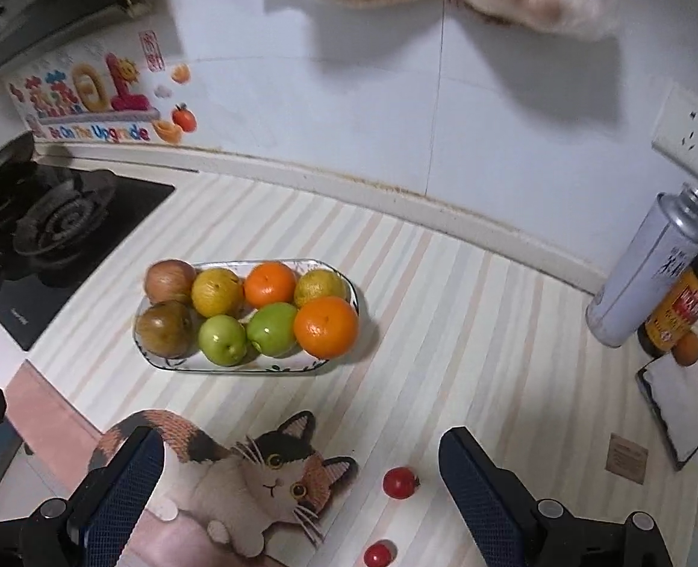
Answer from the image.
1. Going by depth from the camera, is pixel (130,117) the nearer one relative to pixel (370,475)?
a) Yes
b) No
b
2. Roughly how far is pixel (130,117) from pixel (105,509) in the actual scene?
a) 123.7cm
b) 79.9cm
b
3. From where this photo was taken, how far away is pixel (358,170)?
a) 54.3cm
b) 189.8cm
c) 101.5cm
a
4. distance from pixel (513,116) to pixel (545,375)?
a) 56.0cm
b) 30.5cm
b
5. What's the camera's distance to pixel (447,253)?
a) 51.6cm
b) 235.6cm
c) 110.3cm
a
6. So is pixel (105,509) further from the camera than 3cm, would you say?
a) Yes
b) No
a
